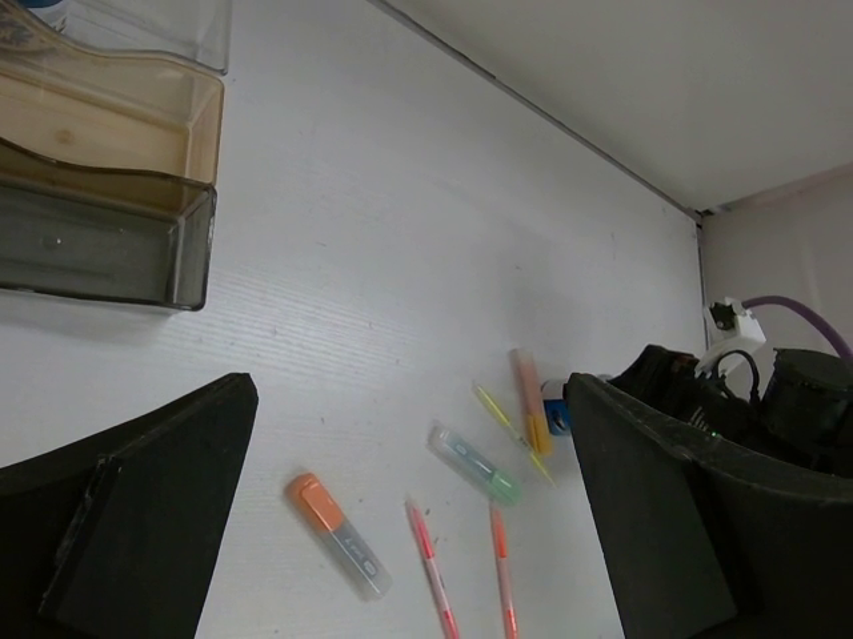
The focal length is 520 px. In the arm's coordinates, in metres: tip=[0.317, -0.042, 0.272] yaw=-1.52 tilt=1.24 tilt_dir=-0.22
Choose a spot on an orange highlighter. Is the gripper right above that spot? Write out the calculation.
Orange highlighter: pixel (309, 495)
Going straight down, the gripper lands at: (185, 431)
Error right in the picture: about 0.089 m
Error up in the picture: about -0.045 m
Picture right, in the arm's axes = (cos(yaw), sin(yaw)) = (cos(-1.52), sin(-1.52)) = (0.051, -0.999)
Picture up, in the arm's axes = (-sin(yaw), cos(yaw)) = (0.999, 0.051)
Move = error right * picture right + error up * picture up = 0.089 * (0.051, -0.999) + (-0.045) * (0.999, 0.051) = (-0.040, -0.091) m
Goal = tip + move = (0.317, -0.042) + (-0.040, -0.091) = (0.277, -0.133) m
Distance to move = sqrt((-0.040)^2 + (-0.091)^2) = 0.099 m
Lined up (within 0.02 m)? 0.099 >= 0.02, so no
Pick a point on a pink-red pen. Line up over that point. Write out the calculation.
Pink-red pen: pixel (419, 526)
Going straight down, the gripper lands at: (185, 431)
Error right in the picture: about 0.197 m
Error up in the picture: about -0.074 m
Picture right, in the arm's axes = (cos(yaw), sin(yaw)) = (cos(-1.52), sin(-1.52)) = (0.051, -0.999)
Picture up, in the arm's axes = (-sin(yaw), cos(yaw)) = (0.999, 0.051)
Move = error right * picture right + error up * picture up = 0.197 * (0.051, -0.999) + (-0.074) * (0.999, 0.051) = (-0.064, -0.201) m
Goal = tip + move = (0.317, -0.042) + (-0.064, -0.201) = (0.253, -0.243) m
Distance to move = sqrt((-0.064)^2 + (-0.201)^2) = 0.211 m
Already lined up (within 0.02 m)? 0.211 >= 0.02, so no
